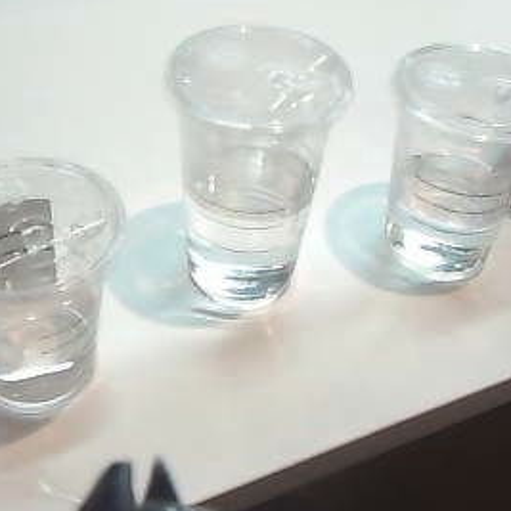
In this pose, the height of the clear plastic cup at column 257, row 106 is 149mm.
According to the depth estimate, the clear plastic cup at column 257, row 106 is 428mm from the camera.
